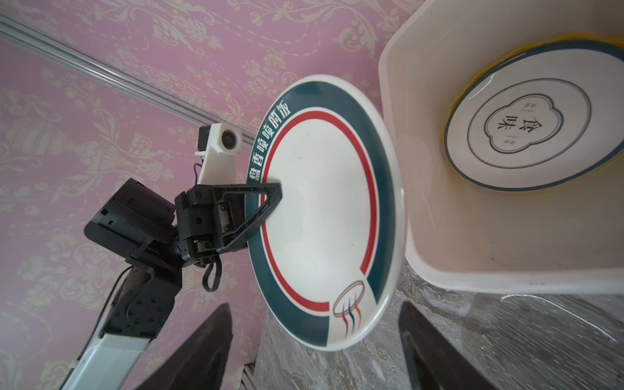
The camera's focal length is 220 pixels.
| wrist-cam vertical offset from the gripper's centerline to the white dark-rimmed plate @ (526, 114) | 4.1 centimetres up |
